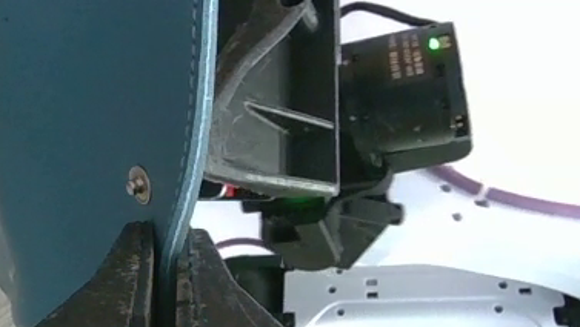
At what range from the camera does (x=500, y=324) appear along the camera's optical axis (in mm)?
500

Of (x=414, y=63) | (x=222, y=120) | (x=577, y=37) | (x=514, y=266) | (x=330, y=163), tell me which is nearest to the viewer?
(x=222, y=120)

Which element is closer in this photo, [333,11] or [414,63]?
[333,11]

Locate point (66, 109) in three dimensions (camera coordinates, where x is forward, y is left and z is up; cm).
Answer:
(13.3, 4.6, 1.1)

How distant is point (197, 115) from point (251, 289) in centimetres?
42.6

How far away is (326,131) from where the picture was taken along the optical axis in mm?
231

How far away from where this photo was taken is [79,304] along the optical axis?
0.09 metres

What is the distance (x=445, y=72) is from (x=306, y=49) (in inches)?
3.71

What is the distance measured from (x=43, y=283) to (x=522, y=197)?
1.064 ft

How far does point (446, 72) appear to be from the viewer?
0.31 metres

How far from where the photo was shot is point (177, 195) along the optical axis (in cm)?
12.2

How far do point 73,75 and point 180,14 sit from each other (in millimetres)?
29

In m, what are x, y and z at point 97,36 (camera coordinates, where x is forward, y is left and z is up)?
(0.126, 0.038, 0.025)

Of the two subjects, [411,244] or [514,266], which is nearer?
[411,244]

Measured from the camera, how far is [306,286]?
0.52m

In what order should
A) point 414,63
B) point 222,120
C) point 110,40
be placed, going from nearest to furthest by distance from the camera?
point 110,40, point 222,120, point 414,63

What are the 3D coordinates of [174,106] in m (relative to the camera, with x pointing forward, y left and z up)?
(0.120, 0.021, 0.010)

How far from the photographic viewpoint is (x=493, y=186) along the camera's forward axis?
41.0cm

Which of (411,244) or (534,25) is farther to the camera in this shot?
(534,25)

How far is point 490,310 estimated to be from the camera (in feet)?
1.64

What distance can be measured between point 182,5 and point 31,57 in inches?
1.59

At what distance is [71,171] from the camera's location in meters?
0.14
